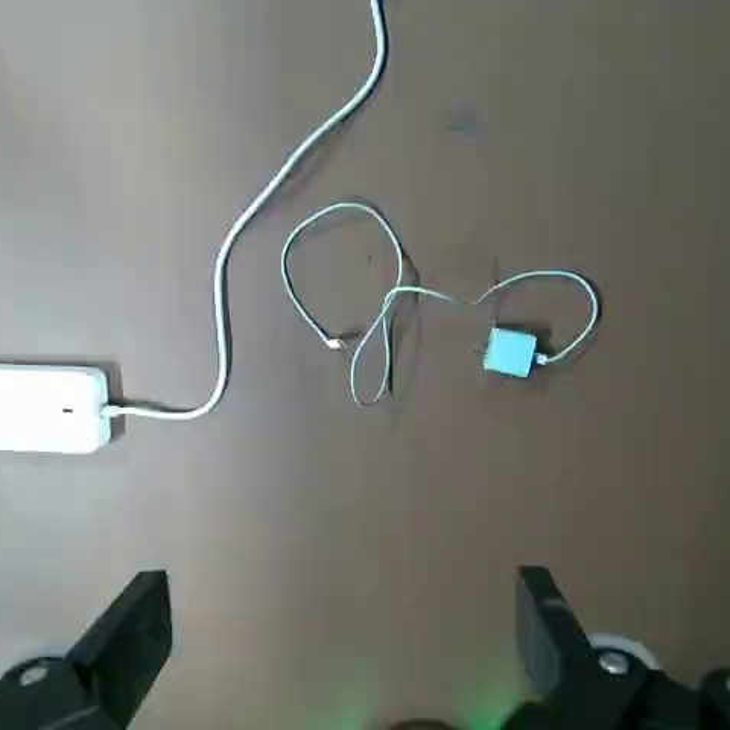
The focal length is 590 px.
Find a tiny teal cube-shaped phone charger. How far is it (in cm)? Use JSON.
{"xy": [508, 356], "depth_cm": 58.1}
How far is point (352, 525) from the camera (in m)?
0.650
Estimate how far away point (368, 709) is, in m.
0.697
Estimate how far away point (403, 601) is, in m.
0.667
